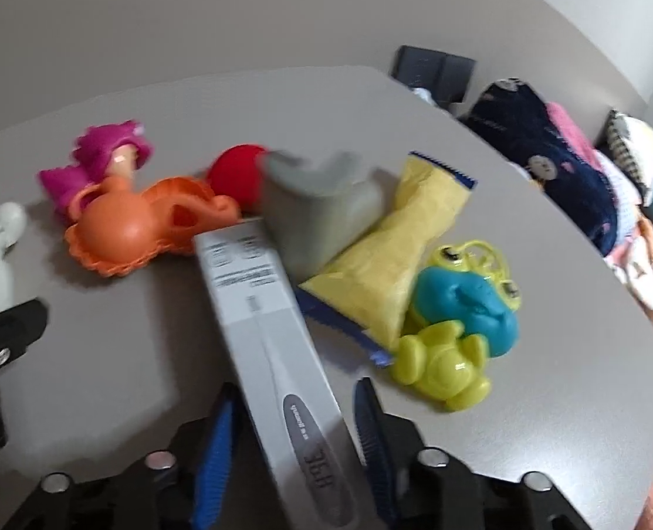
Depth reading at the spot at pixel column 533, row 346? 17.0 cm.
What is the depth value of the spot at pixel column 161, row 302? 14.2 cm.
How far away does the spot at pixel column 379, row 427 sit from the point where this was shot? 8.8 cm.
